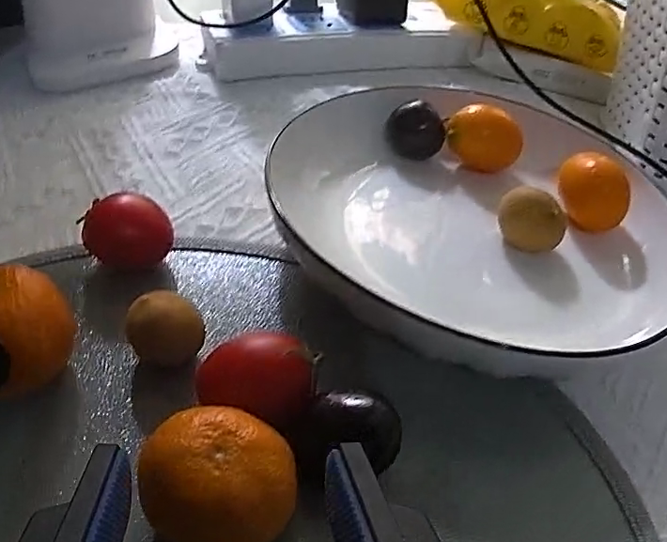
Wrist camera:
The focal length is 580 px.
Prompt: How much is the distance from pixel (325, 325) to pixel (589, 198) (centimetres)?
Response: About 12.8 cm

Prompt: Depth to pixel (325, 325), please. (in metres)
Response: About 0.198 m

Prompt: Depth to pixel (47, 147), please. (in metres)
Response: About 0.277 m

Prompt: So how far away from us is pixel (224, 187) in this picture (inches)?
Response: About 10.2 in

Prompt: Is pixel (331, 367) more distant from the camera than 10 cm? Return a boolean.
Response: True

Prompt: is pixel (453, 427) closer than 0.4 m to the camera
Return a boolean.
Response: True

